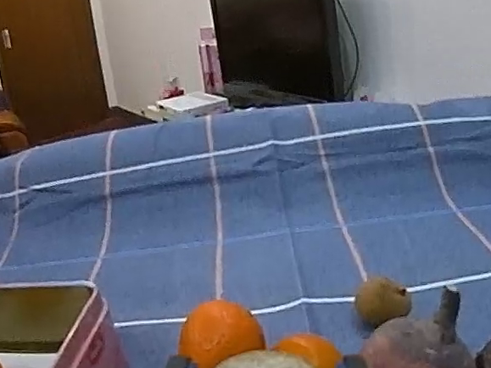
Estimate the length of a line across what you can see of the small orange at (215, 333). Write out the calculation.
Physical size ≈ 3.6 cm
Opposite edges: (178, 351), (254, 316)
Size in pixels = sqrt((254 - 178)^2 + (351 - 316)^2) = 84 px
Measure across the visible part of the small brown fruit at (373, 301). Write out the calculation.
Physical size ≈ 2.9 cm
Opposite edges: (355, 309), (406, 289)
Size in pixels = sqrt((406 - 355)^2 + (309 - 289)^2) = 55 px
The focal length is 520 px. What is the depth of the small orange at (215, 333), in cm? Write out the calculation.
Depth = focal length * physical size / size in pixels = 520 * 3.6 / 84 = 22.3 cm
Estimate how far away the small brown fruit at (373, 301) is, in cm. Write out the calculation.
Depth = focal length * physical size / size in pixels = 520 * 2.9 / 55 = 27.4 cm
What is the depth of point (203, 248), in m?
0.367
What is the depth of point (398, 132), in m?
0.414
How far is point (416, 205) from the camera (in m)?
0.386
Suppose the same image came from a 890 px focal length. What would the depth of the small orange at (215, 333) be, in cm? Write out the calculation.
Depth = focal length * physical size / size in pixels = 890 * 3.6 / 84 = 38.1 cm
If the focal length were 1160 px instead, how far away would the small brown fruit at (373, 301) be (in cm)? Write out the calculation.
Depth = focal length * physical size / size in pixels = 1160 * 2.9 / 55 = 61.2 cm
